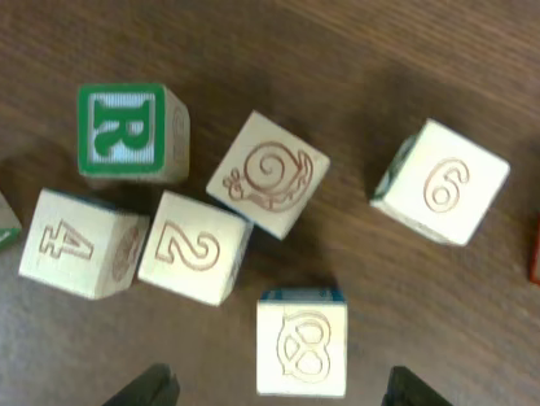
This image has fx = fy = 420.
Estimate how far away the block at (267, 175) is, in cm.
13.5
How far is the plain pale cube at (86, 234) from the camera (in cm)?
14.3
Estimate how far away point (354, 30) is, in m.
0.165
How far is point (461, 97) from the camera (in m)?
0.163
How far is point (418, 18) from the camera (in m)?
0.164
